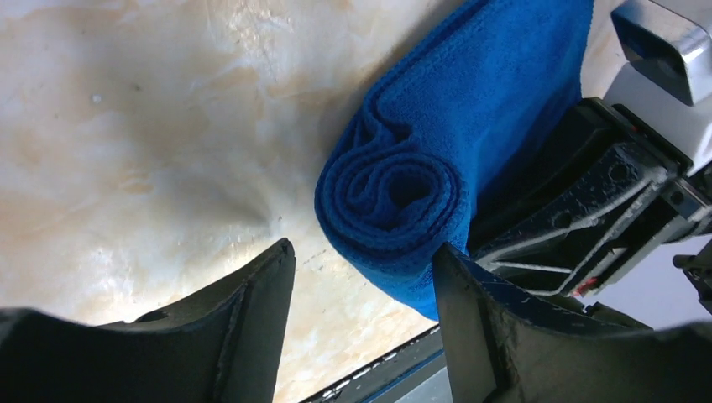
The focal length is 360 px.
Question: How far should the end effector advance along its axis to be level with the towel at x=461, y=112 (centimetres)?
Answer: 4.9cm.

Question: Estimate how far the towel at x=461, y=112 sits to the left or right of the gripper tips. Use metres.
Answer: Right: 0.043m.

